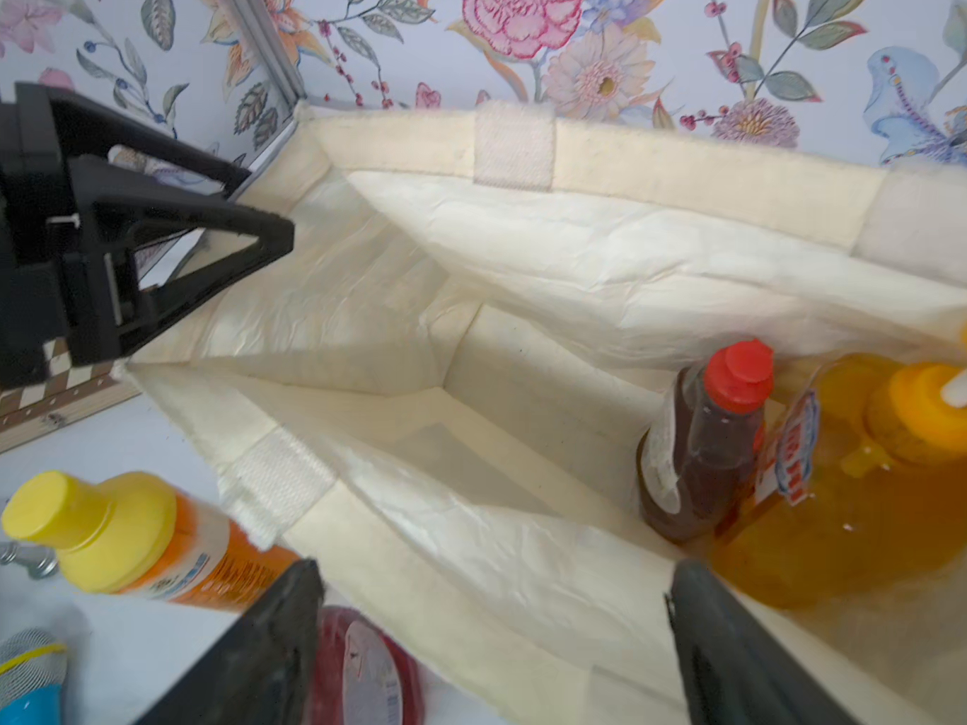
Current distance from fingertips to the big orange pump bottle at (859,502)?
Answer: That's about 192 millimeters.
